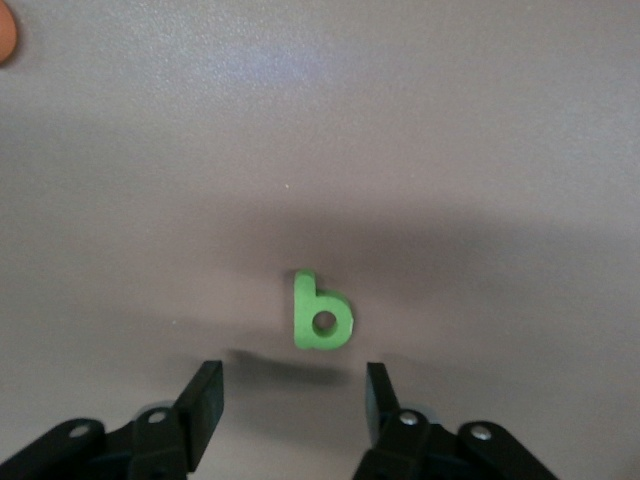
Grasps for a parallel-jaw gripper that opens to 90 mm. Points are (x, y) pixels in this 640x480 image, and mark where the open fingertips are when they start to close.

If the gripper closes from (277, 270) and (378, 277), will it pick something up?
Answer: No

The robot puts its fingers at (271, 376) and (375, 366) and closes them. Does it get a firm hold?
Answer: No

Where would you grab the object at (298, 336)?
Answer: [[268, 307], [377, 307]]

